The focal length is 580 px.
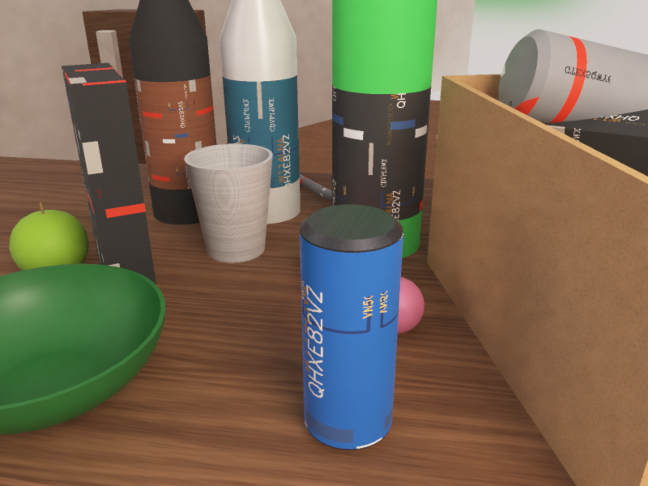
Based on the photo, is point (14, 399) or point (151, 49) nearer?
point (14, 399)

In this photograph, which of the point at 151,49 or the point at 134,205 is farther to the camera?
the point at 151,49

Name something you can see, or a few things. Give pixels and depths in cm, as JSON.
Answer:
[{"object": "box", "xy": [109, 165], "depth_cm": 42.6}, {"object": "can", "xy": [350, 322], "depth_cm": 29.4}, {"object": "cup", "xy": [232, 198], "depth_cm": 51.1}]

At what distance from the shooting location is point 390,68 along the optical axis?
1.552 feet

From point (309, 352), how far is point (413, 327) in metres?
0.14

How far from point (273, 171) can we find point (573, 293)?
36.7cm

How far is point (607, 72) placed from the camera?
1.303ft

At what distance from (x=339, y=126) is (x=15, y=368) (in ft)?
1.03

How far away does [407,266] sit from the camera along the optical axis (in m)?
0.54

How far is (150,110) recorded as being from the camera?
22.79 inches

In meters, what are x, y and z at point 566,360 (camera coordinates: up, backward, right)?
(-0.063, -0.314, 0.130)

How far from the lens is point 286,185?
0.62 m

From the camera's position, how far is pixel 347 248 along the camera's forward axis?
0.28 m

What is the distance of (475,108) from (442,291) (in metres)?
0.16

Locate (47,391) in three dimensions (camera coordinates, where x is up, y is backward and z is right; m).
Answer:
(-0.096, -0.378, -0.179)

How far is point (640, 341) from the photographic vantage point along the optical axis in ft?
0.83

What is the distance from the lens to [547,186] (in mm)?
321

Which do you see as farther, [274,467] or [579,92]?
[579,92]
